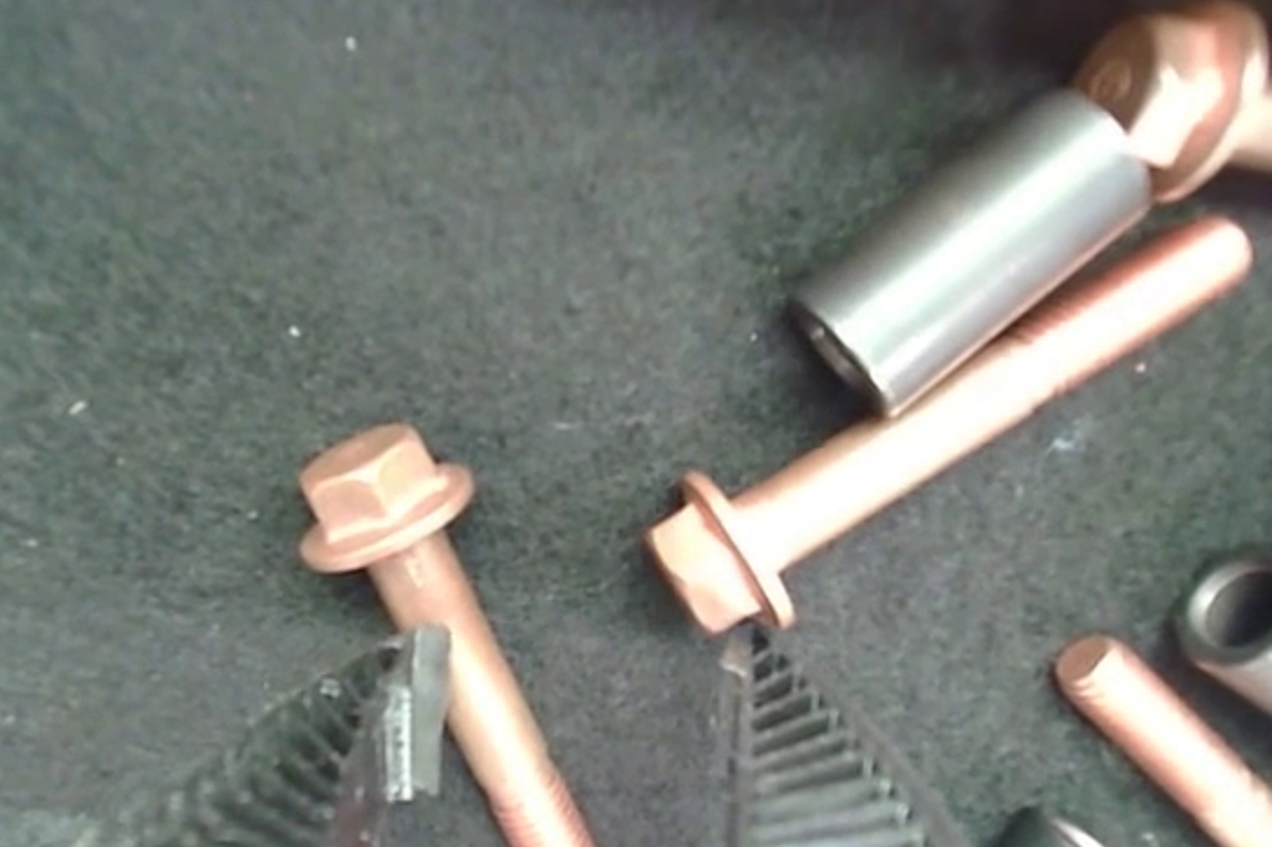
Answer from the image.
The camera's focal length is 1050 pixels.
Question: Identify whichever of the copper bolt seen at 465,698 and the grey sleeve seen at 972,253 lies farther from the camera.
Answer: The copper bolt.

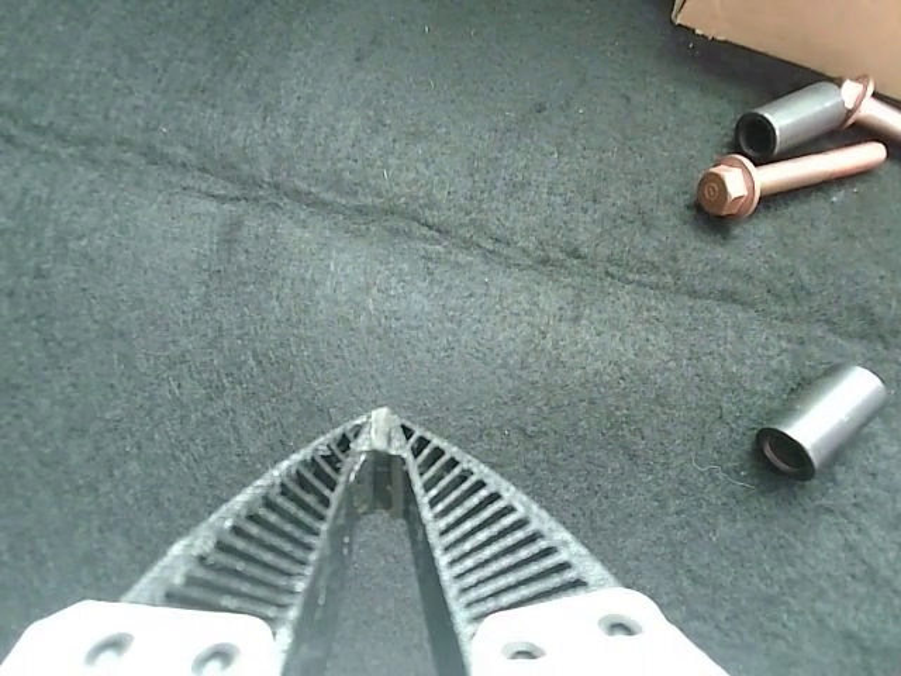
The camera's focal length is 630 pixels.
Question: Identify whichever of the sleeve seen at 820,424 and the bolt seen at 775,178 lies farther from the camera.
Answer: The bolt.

